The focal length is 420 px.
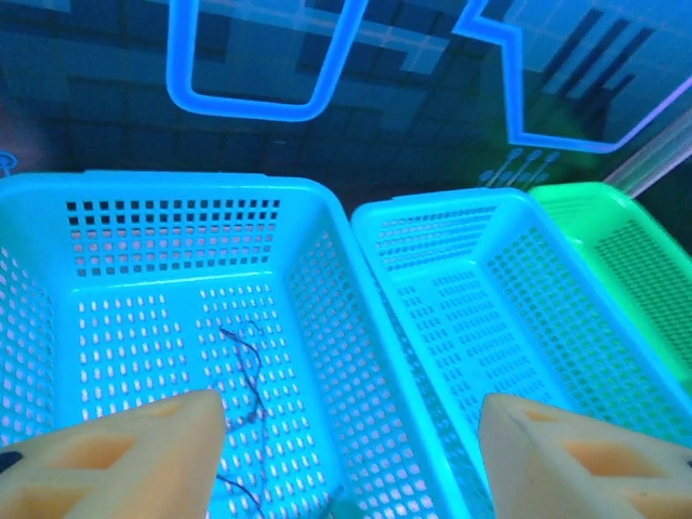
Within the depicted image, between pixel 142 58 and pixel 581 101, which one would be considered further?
pixel 581 101

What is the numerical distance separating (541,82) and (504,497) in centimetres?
45.6

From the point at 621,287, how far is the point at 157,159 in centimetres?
66.8

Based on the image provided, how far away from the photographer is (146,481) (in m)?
0.062

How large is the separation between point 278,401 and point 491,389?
0.233 meters

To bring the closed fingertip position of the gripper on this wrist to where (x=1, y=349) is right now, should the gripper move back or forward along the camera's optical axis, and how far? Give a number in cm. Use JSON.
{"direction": "forward", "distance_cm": 15.1}

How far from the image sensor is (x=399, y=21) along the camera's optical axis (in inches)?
12.82

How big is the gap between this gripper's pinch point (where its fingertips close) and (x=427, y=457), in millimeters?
216

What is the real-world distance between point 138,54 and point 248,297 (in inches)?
8.69

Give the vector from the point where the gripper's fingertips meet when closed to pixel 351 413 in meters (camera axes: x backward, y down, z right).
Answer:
(-0.245, 0.090, 0.004)

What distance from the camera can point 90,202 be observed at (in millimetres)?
315

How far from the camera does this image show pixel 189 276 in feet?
1.295

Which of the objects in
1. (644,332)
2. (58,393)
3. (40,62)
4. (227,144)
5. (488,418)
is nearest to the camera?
(488,418)

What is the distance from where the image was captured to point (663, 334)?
60.7 cm

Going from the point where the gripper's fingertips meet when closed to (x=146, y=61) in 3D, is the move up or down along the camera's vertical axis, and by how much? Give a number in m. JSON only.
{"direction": "up", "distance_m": 0.170}

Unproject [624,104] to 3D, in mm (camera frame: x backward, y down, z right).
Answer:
(-512, -190, 343)

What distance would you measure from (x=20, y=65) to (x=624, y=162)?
738mm

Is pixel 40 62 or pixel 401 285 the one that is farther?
pixel 401 285

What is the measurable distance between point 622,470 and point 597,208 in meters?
0.678

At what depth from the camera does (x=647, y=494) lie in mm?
57

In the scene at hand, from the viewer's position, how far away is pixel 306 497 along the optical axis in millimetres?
328

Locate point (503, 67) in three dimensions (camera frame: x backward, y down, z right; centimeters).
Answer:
(-40.1, -18.4, 15.1)

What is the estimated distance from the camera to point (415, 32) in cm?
33.8

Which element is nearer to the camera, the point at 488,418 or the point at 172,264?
the point at 488,418

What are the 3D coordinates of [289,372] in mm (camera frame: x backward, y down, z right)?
(-381, 103, -51)

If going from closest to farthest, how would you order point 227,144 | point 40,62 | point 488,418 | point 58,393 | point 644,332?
point 488,418 < point 40,62 < point 58,393 < point 227,144 < point 644,332

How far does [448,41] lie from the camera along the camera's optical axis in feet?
1.166
